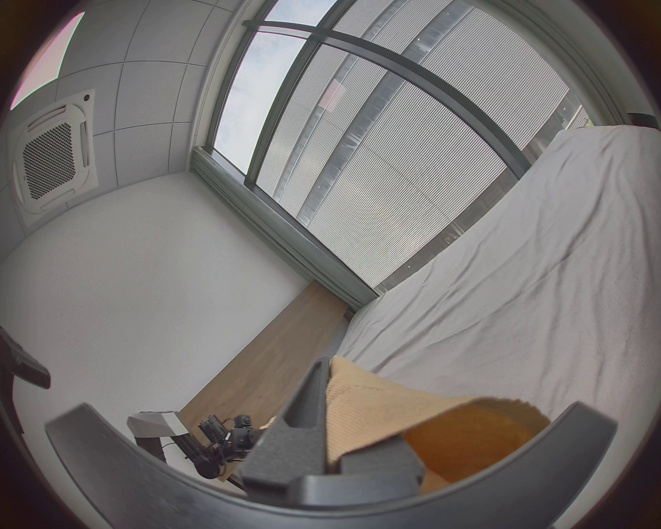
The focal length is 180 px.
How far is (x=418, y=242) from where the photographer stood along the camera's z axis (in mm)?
1186

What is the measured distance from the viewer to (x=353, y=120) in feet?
3.332

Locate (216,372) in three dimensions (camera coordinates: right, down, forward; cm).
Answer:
(-66.3, 62.3, 83.2)

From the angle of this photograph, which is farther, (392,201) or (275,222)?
(275,222)

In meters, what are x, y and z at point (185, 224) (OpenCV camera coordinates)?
(-1.307, -0.363, 1.311)

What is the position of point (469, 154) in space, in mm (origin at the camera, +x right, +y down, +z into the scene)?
(845, -669, 803)

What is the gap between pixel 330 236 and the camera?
151.5 centimetres

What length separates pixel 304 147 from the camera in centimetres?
126.1

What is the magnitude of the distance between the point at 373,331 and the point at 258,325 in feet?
2.574

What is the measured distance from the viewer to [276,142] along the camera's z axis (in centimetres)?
135.0

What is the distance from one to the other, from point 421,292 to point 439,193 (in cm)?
65.9

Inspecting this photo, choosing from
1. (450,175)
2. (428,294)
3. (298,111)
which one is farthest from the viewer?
(298,111)

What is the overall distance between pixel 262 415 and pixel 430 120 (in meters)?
1.972

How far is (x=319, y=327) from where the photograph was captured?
130.9 cm

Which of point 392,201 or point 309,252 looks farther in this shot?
point 309,252

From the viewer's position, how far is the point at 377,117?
943 millimetres

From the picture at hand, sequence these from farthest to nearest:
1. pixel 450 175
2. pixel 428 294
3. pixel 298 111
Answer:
pixel 298 111 > pixel 450 175 > pixel 428 294

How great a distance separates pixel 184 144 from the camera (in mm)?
1409

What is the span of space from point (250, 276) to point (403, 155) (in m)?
1.435

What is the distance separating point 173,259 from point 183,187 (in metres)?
1.016

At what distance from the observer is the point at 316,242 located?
1.577 metres

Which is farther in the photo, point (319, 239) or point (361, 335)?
point (319, 239)

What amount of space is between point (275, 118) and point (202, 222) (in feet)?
3.716
